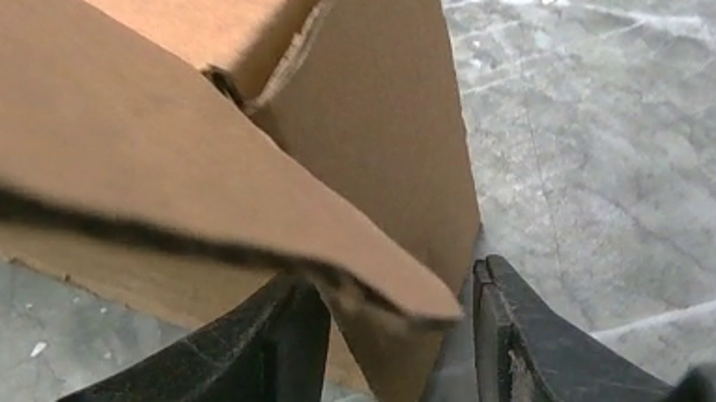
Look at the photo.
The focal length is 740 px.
Q: Suppose the box at (143, 70) and a cup placed at the exact middle of the image trade positions. Which way does the box at (143, 70) travel, left or right?
A: Right.
Q: To protect a centred gripper from the box at (143, 70), on which side should a bumper pad go, left or right?
A: Left.
